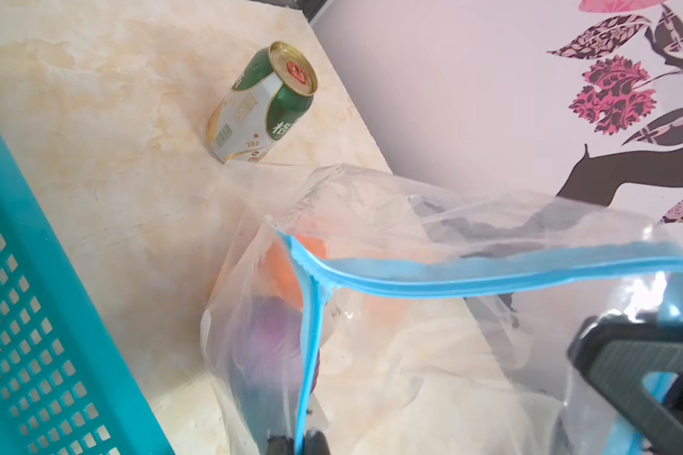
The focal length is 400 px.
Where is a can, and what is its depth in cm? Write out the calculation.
Location: (265, 103)
Edge pixels: (226, 161), (302, 52)
Apparent span = sqrt((302 - 226)^2 + (161 - 52)^2) = 133 px
Real span: about 11.9 cm
Distance = focal length * real span / apparent span = 400 * 11.9 / 133 = 35.8 cm
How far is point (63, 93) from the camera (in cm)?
33.4
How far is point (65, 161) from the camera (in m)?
0.312
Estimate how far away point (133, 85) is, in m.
0.382
